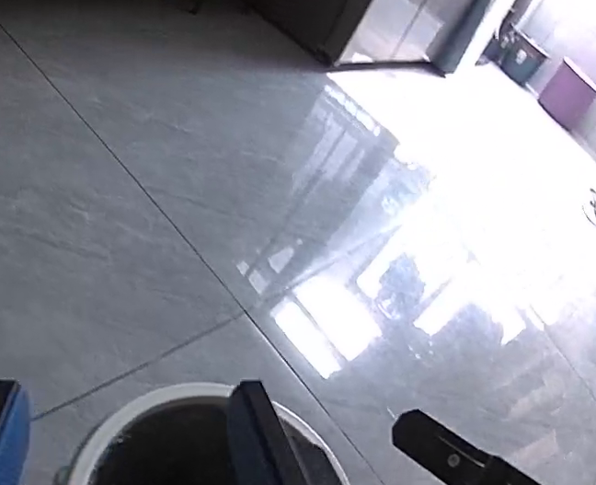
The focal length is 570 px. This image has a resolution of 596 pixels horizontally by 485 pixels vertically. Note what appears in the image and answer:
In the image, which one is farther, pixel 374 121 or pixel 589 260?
pixel 589 260

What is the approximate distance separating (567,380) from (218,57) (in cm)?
127.7

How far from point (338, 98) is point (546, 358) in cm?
95.3

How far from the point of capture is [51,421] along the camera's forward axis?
615mm

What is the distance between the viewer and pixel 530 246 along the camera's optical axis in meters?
1.750

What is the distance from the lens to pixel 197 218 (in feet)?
3.276

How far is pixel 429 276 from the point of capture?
50.91 inches

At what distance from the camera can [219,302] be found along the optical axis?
0.895m

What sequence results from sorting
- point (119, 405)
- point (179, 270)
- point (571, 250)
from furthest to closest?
1. point (571, 250)
2. point (179, 270)
3. point (119, 405)

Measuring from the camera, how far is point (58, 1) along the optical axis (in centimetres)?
129.0

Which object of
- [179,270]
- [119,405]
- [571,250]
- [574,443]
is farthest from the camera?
[571,250]

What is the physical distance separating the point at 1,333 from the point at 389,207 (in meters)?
0.984

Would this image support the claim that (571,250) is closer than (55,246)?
No

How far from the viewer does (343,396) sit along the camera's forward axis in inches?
35.78

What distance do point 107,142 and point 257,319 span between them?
43.8 centimetres

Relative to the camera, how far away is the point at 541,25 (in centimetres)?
339.9

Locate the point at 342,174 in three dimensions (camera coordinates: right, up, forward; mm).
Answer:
(112, 163, 1378)

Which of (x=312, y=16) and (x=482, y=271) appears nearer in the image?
(x=482, y=271)

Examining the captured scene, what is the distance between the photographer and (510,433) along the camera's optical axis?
109.1cm

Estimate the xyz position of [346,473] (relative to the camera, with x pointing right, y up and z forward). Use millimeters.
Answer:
(89, -344, 811)

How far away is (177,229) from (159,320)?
0.659ft

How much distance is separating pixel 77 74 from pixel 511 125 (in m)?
2.156

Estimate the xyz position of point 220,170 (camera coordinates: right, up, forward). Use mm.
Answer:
(-155, 144, 1128)
